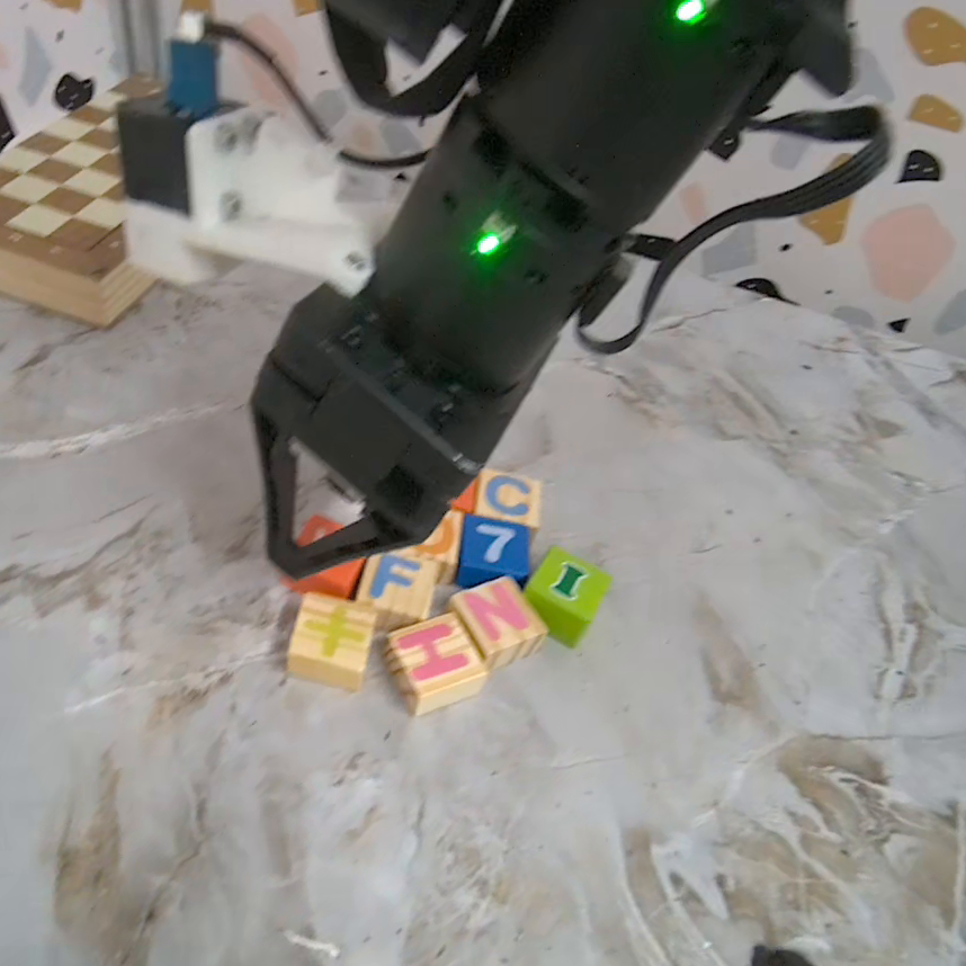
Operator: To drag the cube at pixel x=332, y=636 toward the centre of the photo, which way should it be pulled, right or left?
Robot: right
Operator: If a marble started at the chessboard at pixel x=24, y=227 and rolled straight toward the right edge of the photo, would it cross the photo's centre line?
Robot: yes
